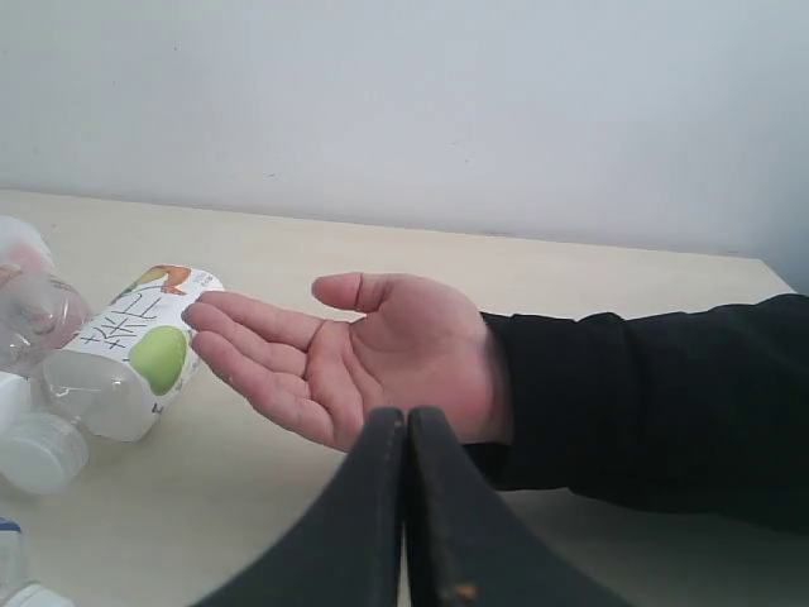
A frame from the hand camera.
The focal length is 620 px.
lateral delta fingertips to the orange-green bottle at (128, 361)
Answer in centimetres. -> 15.1 centimetres left
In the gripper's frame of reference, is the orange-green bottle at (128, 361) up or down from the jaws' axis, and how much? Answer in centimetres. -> 9.1 centimetres down
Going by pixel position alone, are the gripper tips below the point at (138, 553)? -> no
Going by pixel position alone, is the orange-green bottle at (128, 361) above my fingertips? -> yes
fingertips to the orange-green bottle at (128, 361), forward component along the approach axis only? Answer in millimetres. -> 212 millimetres
